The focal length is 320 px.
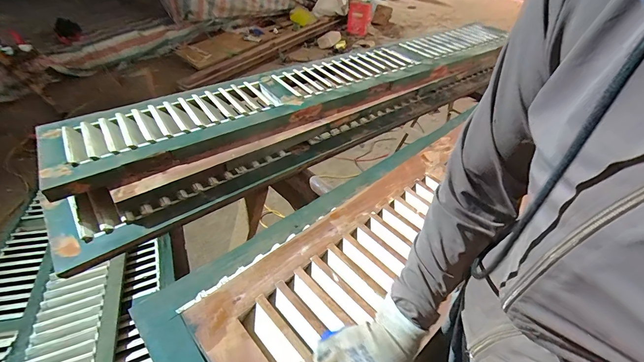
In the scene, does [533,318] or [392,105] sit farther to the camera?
[392,105]

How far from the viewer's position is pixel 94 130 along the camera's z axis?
0.791 meters

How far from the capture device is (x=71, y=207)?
69.5cm

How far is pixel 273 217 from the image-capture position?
166.6 centimetres

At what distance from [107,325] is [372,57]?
134.3 centimetres

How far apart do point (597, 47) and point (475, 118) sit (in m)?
0.144

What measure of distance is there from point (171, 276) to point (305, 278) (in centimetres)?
96.8

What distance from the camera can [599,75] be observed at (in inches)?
7.76

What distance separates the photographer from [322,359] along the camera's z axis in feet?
1.311

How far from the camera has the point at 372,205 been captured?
69.5 centimetres

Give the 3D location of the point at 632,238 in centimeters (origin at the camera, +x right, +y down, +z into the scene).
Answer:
(15.4, 2.9, 16.1)

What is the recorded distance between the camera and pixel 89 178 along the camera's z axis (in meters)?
0.686

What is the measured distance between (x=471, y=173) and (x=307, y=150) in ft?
2.098

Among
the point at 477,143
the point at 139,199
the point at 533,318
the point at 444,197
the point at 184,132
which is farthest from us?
the point at 184,132

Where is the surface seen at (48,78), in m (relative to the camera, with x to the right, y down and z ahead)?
(-1.847, -0.691, 2.194)

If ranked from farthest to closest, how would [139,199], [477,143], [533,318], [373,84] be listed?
1. [373,84]
2. [139,199]
3. [477,143]
4. [533,318]

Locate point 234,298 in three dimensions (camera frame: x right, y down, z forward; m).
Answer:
(-0.143, 0.190, 0.526)

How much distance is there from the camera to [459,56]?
1281mm

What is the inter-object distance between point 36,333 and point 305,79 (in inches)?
48.70

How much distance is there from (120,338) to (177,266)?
1.103 ft

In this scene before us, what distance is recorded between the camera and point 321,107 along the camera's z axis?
3.131 ft

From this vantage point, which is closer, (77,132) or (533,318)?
(533,318)

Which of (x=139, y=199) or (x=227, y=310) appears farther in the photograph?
(x=139, y=199)
